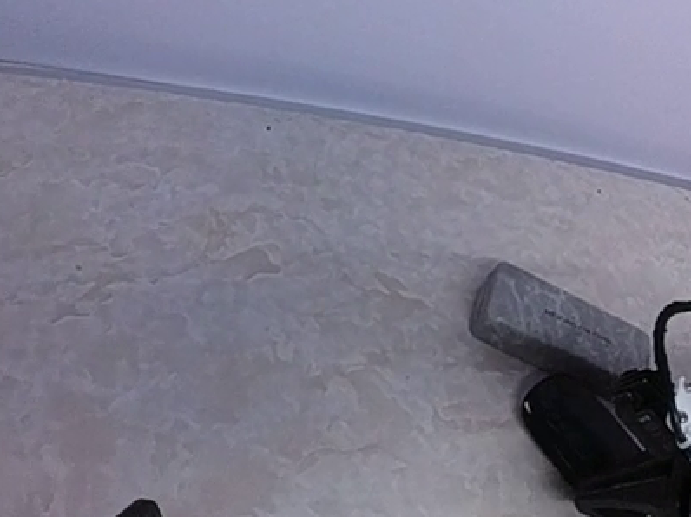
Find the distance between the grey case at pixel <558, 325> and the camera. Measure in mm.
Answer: 476 mm
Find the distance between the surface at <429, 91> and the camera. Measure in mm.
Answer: 644 mm
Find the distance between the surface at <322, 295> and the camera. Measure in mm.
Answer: 474 mm
